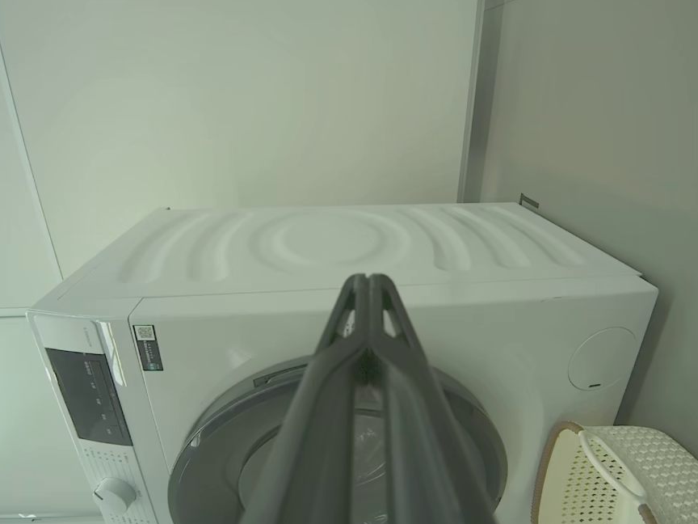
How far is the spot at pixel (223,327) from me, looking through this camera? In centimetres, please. 49.0 cm.
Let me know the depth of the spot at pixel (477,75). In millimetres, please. 1131 mm.
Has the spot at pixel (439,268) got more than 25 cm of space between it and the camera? Yes.
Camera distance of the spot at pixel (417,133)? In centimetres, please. 108.5 cm.
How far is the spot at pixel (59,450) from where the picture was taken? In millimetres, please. 1228 mm.
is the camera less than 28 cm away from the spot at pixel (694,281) No.
